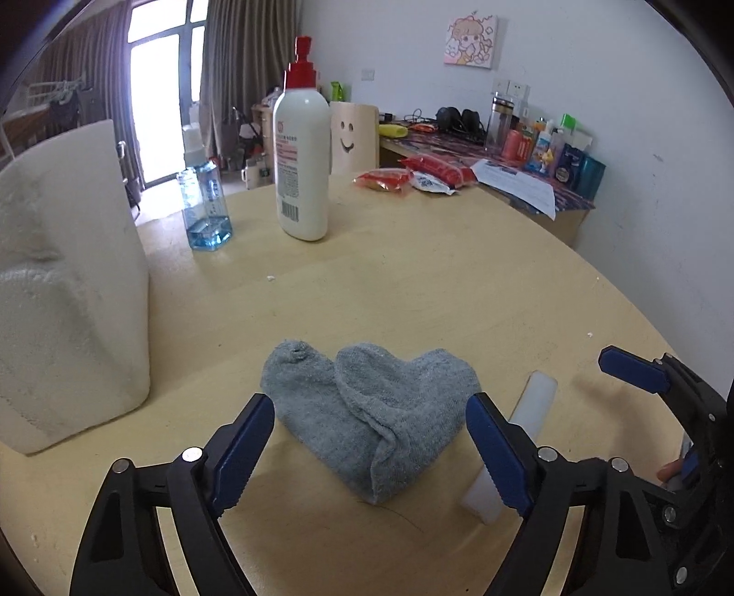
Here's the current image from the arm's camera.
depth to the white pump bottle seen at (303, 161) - 204mm
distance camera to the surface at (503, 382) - 173mm
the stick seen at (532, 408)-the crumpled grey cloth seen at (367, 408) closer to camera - the crumpled grey cloth
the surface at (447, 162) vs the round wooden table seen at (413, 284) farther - the surface at (447, 162)
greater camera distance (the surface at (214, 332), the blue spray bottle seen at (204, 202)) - the blue spray bottle seen at (204, 202)
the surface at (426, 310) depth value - 214mm
